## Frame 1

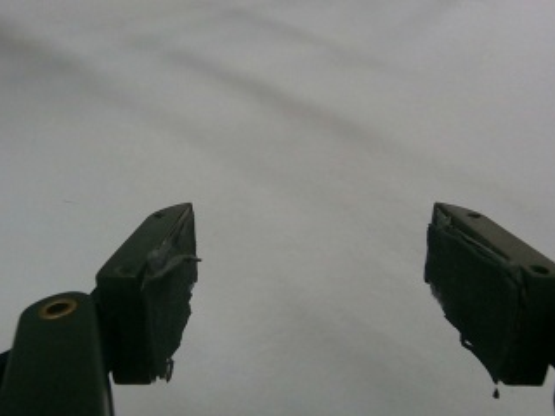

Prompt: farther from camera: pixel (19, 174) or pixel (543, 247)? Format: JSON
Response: {"estimate": "pixel (19, 174)"}

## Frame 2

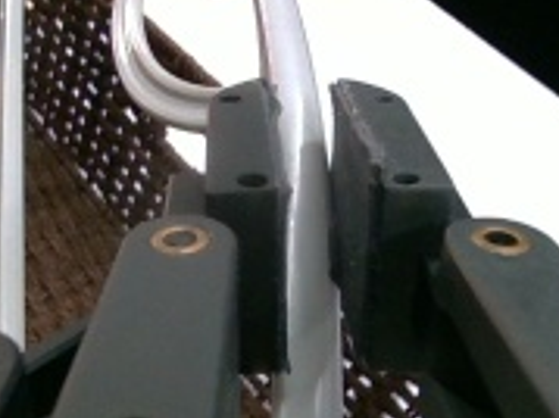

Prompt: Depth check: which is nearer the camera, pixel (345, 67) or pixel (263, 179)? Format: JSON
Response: {"estimate": "pixel (263, 179)"}

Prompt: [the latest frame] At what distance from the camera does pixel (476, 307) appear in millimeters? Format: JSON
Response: {"estimate_mm": 70}

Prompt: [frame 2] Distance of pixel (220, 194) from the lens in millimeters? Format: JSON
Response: {"estimate_mm": 86}

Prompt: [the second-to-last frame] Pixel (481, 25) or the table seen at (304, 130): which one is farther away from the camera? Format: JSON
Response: {"estimate": "pixel (481, 25)"}

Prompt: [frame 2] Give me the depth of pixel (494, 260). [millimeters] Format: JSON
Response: {"estimate_mm": 75}

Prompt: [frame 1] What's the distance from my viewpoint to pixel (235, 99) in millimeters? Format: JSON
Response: {"estimate_mm": 212}

